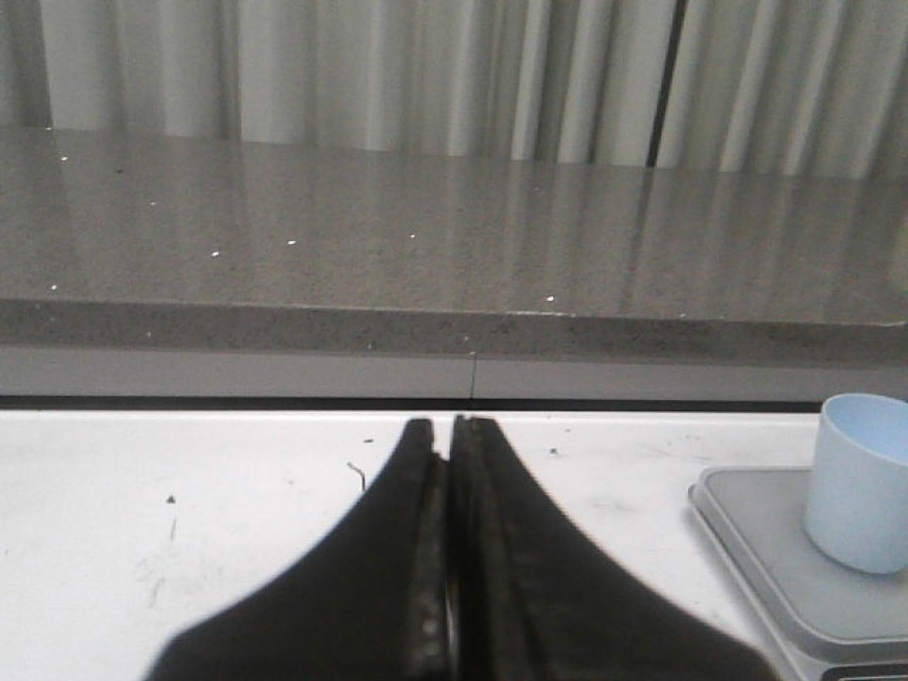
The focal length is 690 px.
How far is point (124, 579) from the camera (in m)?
0.406
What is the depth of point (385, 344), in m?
0.566
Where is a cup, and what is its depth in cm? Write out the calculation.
Position in the image: (856, 518)
Edge pixels: (856, 395), (856, 568)
Apparent size = 568 − 395 = 173 px
Real size ≈ 9.8 cm
Distance from the camera = focal length × real size / apparent size = 690 × 9.8 / 173 = 39.1 cm
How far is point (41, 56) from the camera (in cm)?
107.1
